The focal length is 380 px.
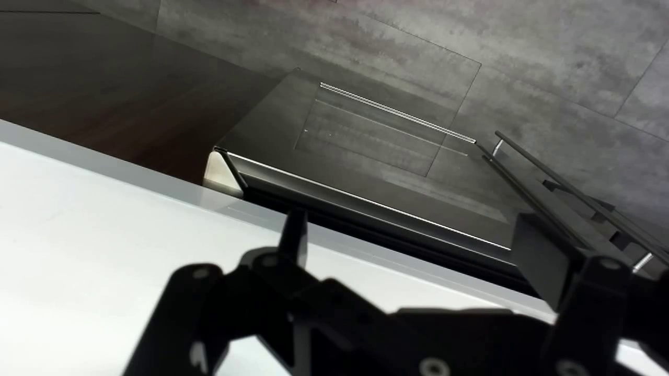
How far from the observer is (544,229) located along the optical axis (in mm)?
138

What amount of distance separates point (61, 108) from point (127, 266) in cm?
21.1

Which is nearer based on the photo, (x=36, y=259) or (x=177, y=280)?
(x=177, y=280)

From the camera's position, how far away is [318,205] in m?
0.398

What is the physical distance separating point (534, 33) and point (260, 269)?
49.68 inches

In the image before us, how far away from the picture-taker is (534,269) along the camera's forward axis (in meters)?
0.141

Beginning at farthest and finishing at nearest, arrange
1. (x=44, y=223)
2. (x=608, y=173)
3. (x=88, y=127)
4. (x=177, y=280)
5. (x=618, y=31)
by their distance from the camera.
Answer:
(x=608, y=173), (x=618, y=31), (x=88, y=127), (x=44, y=223), (x=177, y=280)

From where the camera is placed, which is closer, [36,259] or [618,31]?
[36,259]

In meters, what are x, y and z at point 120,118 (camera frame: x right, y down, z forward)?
(-0.272, -0.090, 0.483)

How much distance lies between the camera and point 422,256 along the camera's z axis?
1.381 feet

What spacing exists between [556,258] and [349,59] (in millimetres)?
1080

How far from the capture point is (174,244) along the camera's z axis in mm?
380

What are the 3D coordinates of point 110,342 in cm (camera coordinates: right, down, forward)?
(-26.0, 17.6, 44.0)

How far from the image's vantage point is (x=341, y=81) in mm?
1152

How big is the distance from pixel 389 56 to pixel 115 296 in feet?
3.143

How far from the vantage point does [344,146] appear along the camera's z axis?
21.84 inches

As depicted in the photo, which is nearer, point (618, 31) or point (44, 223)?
point (44, 223)

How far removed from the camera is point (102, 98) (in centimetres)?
51.6

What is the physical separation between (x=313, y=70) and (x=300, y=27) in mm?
121

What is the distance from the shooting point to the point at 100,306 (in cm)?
41.8

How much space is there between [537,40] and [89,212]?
3.958 ft

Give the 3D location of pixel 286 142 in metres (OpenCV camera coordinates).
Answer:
(-0.063, -0.058, 0.474)

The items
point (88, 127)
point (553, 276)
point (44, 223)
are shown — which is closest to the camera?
point (553, 276)
